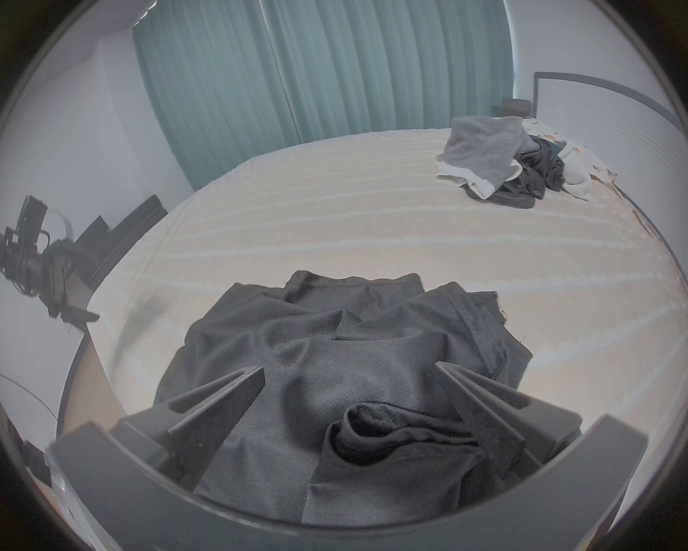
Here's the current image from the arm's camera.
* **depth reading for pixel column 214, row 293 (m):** 0.23
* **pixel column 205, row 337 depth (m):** 0.15
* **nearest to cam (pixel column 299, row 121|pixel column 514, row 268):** pixel column 514, row 268
